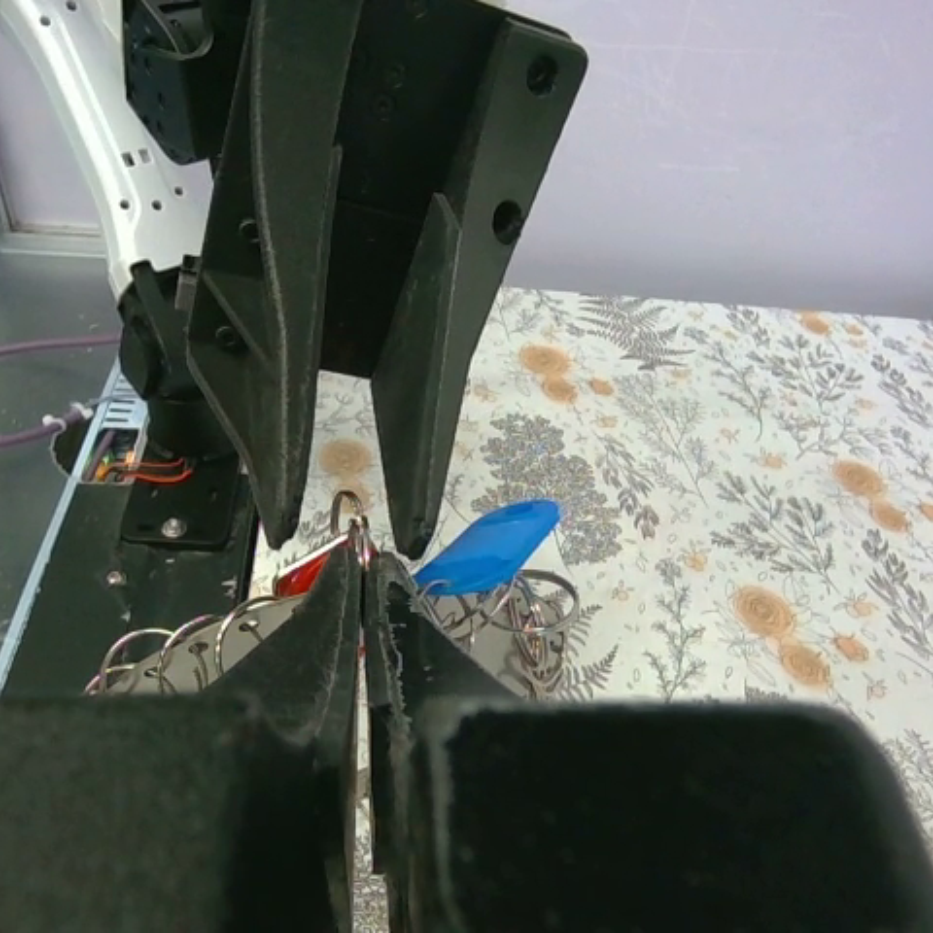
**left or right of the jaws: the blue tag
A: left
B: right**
B

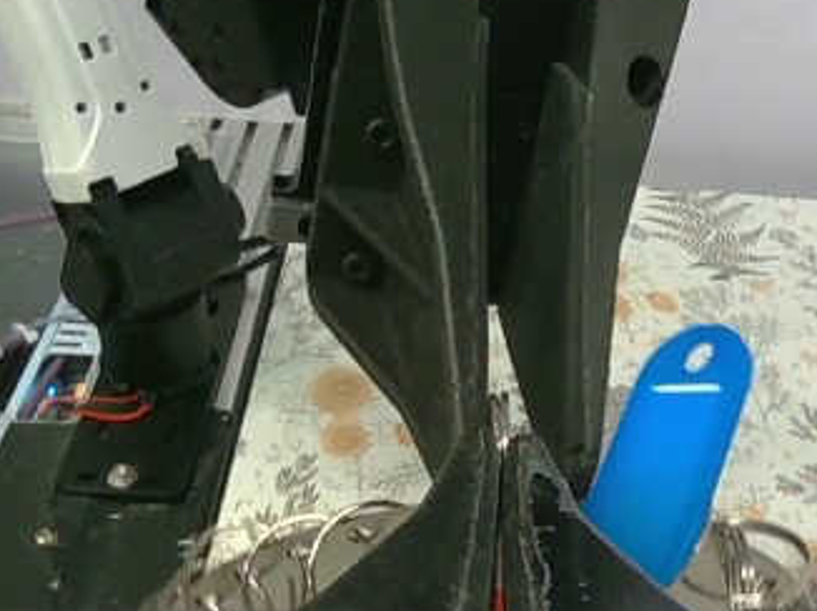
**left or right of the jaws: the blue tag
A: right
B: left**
A

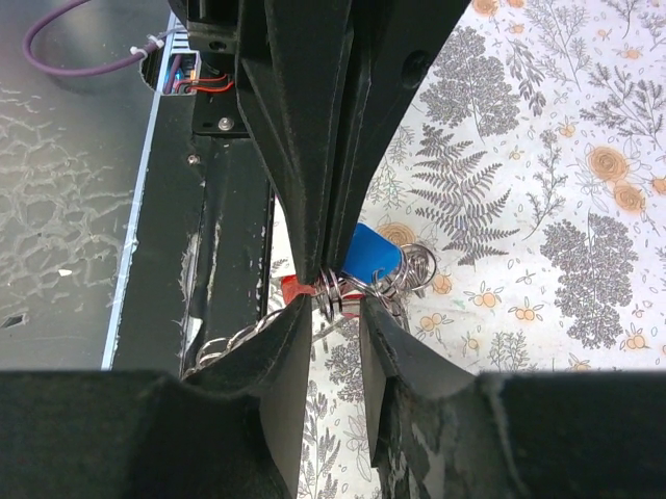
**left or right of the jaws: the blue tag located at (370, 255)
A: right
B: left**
A

